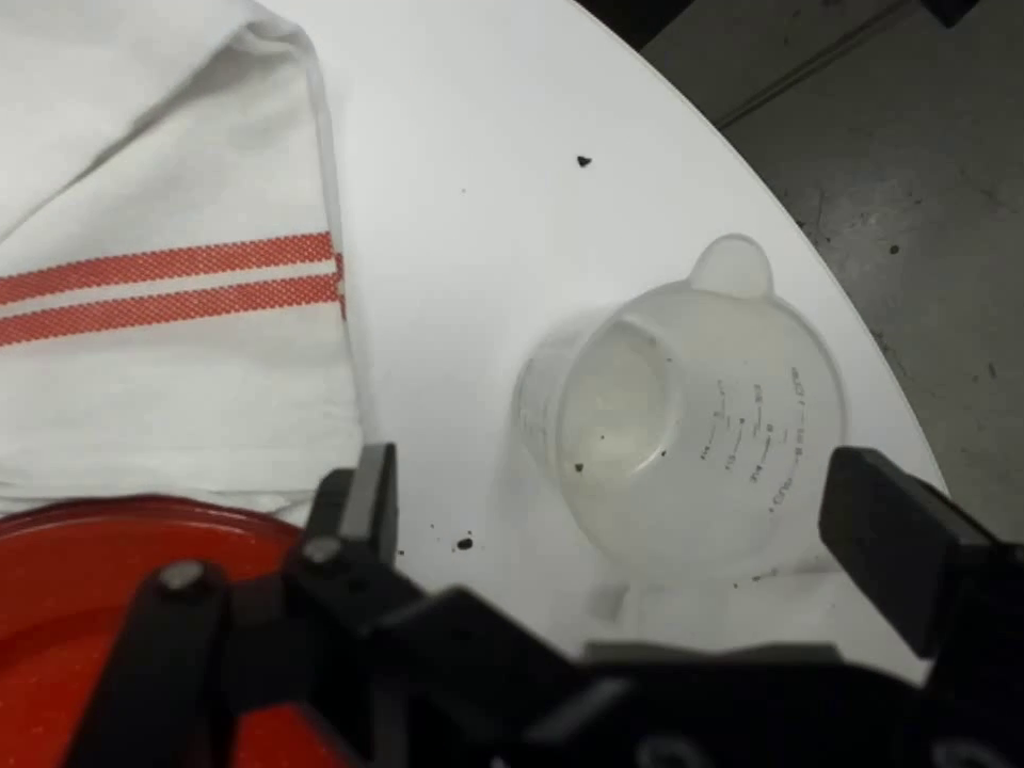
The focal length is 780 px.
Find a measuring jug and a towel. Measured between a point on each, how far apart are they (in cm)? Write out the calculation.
Measuring jug: at (680, 403), depth ≈ 29.2 cm
Towel: at (88, 188), depth ≈ 25.5 cm
Difference in the image plane ≈ 21.5 cm
Depth difference = 29.2 - 25.5 = 3.7 cm
Distance = √(difference in the image plane² + depth difference²) = √(21.5² + 3.7²) = 21.8 cm
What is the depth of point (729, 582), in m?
0.290
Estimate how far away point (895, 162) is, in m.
1.098
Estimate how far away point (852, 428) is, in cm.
30.4
